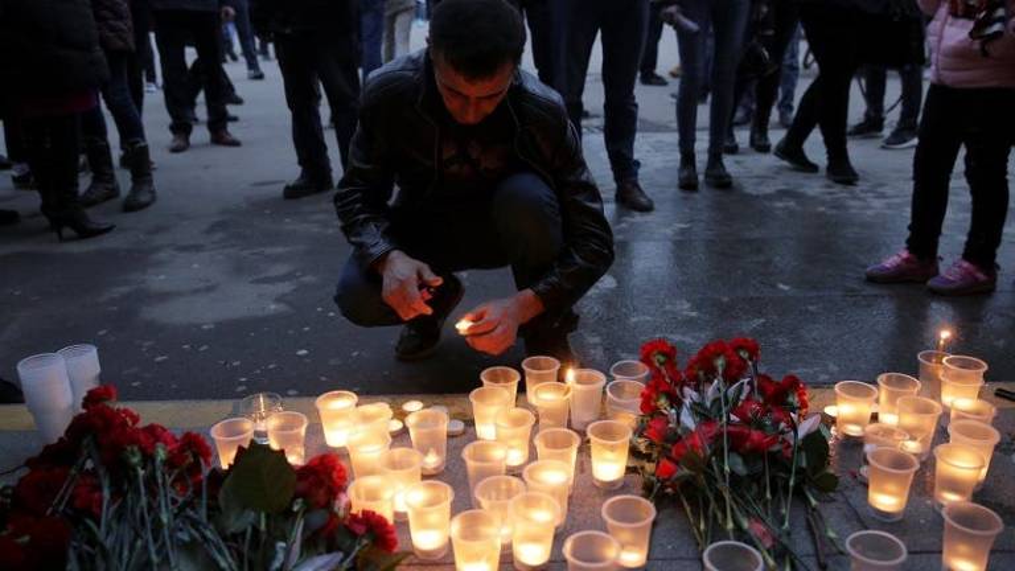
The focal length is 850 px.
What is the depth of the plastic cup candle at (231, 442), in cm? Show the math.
Edge pixels: (227, 418), (227, 468)
True span ≈ 12.5 cm
Apparent span = 468 − 418 = 50 px
Depth = focal length × true span ÷ apparent span = 850 × 12.5 ÷ 50 = 212.5 cm
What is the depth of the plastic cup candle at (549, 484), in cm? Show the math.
Edge pixels: (524, 466), (566, 516)
True span ≈ 14.8 cm
Apparent span = √((566 − 524)² + (516 − 466)²) = 65 px
Depth = focal length × true span ÷ apparent span = 850 × 14.8 ÷ 65 = 193.5 cm
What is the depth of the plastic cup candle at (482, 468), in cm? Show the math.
Edge pixels: (474, 440), (474, 502)
True span ≈ 14.7 cm
Apparent span = 502 − 440 = 62 px
Depth = focal length × true span ÷ apparent span = 850 × 14.7 ÷ 62 = 201.5 cm
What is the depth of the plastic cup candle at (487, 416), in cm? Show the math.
Edge pixels: (491, 386), (491, 440)
True span ≈ 15.0 cm
Apparent span = 440 − 386 = 54 px
Depth = focal length × true span ÷ apparent span = 850 × 15.0 ÷ 54 = 236.1 cm
